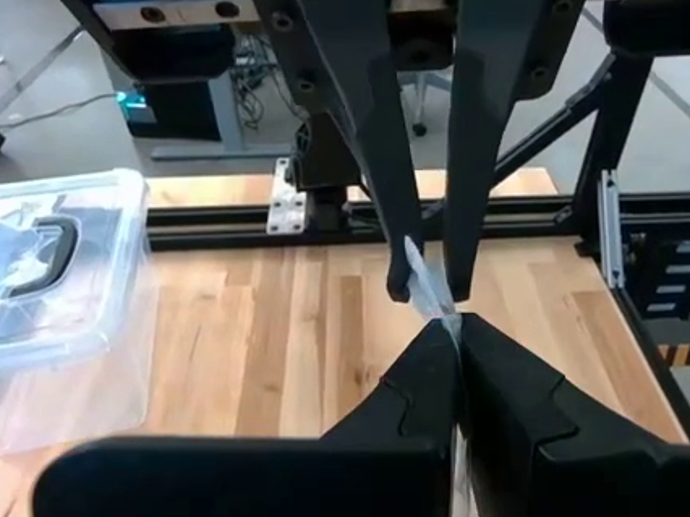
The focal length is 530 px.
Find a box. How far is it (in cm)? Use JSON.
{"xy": [17, 308], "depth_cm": 43.7}
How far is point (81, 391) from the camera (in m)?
0.534
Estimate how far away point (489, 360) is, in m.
0.081
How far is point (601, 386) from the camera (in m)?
0.575
